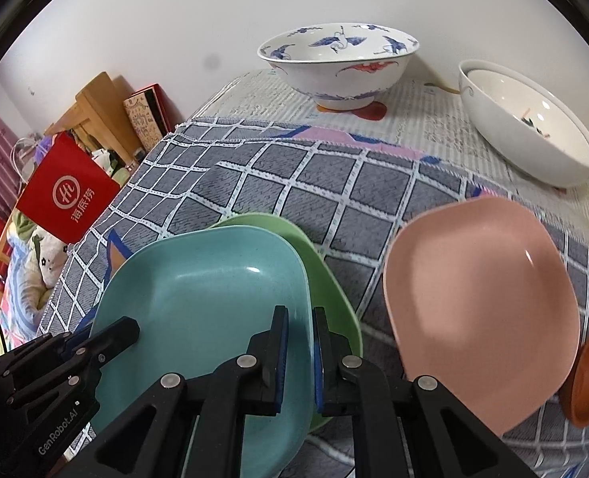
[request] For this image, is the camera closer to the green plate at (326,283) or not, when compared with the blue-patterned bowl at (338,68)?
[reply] Yes.
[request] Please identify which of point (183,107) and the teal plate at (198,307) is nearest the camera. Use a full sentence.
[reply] For point (183,107) versus the teal plate at (198,307), closer to the camera is the teal plate at (198,307).
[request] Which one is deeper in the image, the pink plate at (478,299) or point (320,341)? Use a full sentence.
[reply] Given point (320,341) and the pink plate at (478,299), the farther one from the lens is the pink plate at (478,299).
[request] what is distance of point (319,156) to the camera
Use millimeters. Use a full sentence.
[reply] The z-distance from the camera to point (319,156) is 192 mm.
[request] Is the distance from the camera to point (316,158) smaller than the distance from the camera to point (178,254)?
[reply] No.
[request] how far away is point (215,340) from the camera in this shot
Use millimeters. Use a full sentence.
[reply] From the lens, point (215,340) is about 131 mm away.
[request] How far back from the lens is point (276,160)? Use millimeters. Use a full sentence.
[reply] Point (276,160) sits 198 mm from the camera.
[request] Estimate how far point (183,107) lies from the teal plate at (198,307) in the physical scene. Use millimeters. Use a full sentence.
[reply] The 3D distance between the teal plate at (198,307) and point (183,107) comes to 591 mm.
